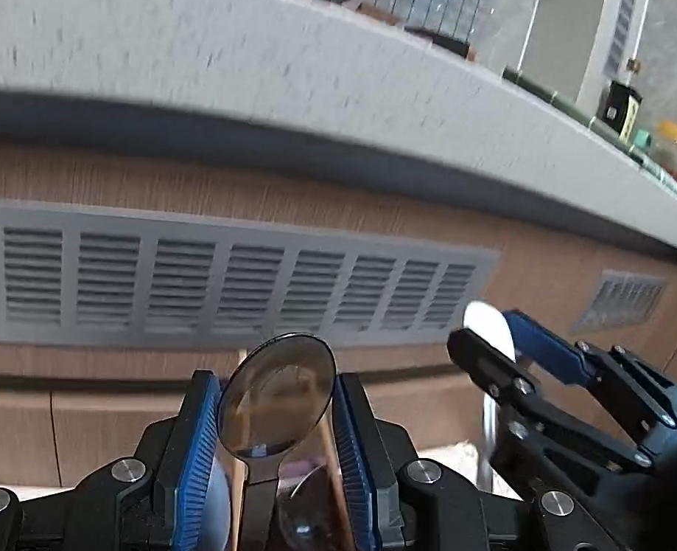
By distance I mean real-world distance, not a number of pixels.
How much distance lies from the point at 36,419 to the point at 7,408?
20mm

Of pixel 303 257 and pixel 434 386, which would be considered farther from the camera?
pixel 434 386

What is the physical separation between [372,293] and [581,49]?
2.924 feet

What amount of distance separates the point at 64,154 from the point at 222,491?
0.520ft

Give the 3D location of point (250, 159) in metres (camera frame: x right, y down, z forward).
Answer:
(-0.040, -0.054, 0.202)

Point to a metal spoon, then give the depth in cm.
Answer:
(278, 405), 12.0 cm

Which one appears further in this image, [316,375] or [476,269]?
[476,269]

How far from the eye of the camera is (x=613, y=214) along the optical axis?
0.33m

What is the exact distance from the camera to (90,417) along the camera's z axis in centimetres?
24.1

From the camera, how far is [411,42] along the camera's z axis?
180 millimetres

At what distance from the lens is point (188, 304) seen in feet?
0.74

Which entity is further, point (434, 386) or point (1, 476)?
point (434, 386)

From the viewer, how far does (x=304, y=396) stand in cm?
12.2

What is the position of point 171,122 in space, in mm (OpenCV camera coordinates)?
(-70, -66, 177)

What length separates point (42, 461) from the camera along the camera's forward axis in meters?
0.24

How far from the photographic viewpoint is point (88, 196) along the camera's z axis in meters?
0.17

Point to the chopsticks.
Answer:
(237, 512)

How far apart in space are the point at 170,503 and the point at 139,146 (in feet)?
0.51

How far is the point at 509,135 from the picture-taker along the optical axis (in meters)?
0.23
